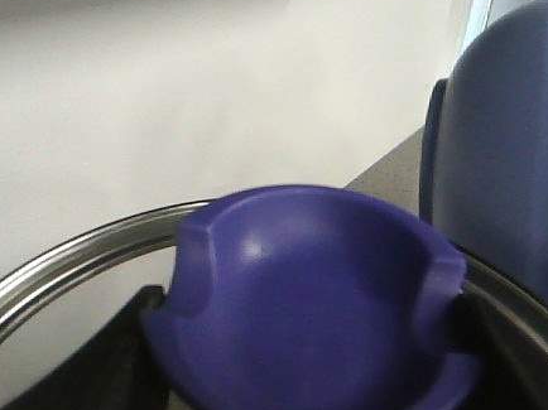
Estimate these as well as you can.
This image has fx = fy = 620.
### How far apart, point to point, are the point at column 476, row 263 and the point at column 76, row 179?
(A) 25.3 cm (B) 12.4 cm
(A) 25.3 cm

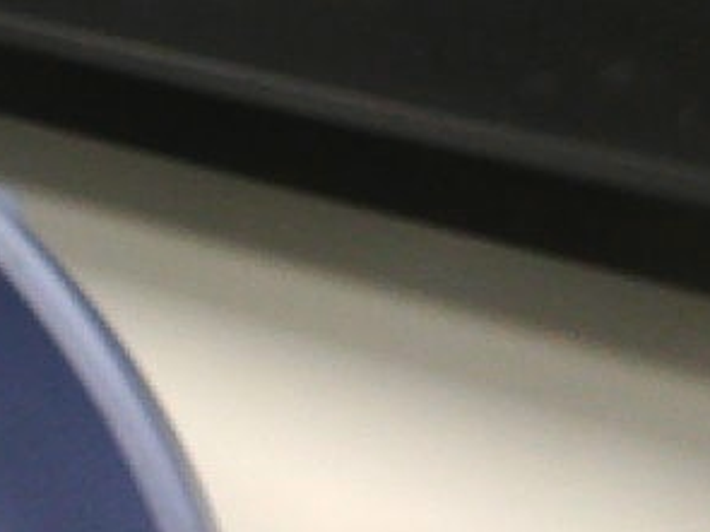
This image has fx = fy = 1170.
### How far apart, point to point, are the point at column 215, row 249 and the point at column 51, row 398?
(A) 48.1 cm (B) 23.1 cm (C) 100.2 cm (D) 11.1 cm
(B) 23.1 cm

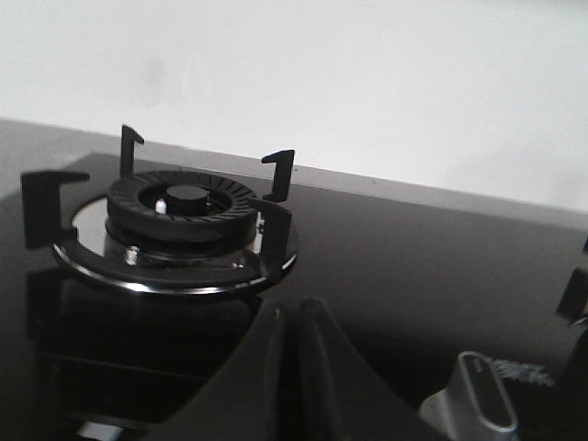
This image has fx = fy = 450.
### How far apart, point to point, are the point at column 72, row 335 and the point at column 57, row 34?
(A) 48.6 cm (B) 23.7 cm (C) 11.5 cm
(A) 48.6 cm

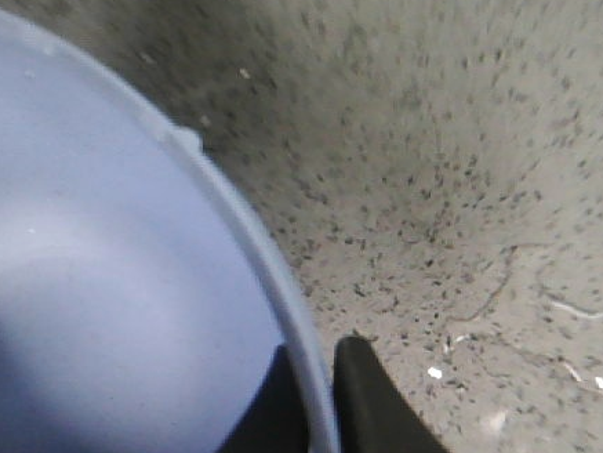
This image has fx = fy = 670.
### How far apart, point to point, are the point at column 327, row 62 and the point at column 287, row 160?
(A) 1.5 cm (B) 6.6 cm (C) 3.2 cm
(C) 3.2 cm

